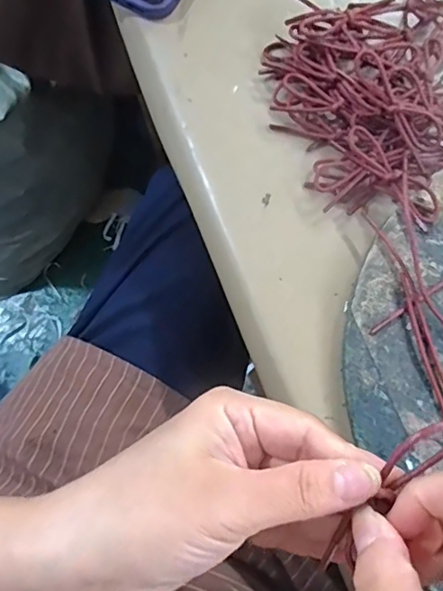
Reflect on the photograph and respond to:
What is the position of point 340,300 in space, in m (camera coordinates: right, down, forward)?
(0.076, 0.004, 0.327)

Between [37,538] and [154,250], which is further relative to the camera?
[154,250]

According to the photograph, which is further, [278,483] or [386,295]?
[386,295]

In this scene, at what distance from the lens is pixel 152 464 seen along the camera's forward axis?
19.4 cm

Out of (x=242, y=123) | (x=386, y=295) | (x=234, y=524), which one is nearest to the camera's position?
(x=234, y=524)

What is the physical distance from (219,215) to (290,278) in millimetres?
65

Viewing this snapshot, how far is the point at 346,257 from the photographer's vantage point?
0.332 metres

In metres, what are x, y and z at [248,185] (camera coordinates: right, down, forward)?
(0.020, -0.071, 0.348)

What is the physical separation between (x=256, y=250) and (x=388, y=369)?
111mm

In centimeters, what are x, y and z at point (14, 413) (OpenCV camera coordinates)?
(-15.6, 9.2, 42.0)

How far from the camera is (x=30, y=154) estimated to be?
0.769 meters

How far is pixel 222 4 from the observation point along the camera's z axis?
1.234 ft

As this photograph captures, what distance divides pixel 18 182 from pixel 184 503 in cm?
71.1

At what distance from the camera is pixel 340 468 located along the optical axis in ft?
0.628

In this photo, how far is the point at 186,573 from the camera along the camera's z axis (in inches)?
7.31

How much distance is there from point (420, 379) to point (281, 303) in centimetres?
9.5

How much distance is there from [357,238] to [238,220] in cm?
7.8

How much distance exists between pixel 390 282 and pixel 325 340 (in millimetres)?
52

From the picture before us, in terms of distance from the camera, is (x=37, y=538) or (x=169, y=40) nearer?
(x=37, y=538)

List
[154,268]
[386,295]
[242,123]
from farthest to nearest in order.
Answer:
[154,268] > [242,123] > [386,295]

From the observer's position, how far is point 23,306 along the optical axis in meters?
1.056

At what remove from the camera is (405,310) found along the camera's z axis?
1.004ft

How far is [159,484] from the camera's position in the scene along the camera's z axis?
187mm
